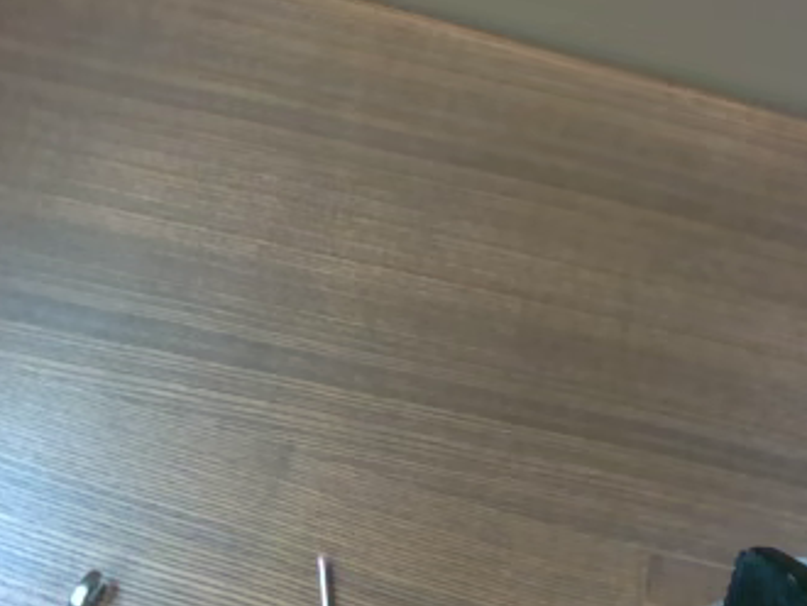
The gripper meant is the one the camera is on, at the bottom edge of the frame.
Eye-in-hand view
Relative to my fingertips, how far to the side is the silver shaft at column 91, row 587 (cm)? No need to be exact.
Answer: 11 cm left.
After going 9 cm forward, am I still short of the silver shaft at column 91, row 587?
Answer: Yep.
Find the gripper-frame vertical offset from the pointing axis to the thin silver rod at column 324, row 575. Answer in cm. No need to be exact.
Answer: 18 cm down.
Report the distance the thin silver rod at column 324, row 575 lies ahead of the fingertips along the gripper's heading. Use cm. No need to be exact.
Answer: 18 cm.
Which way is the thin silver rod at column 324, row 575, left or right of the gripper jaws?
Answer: Left.
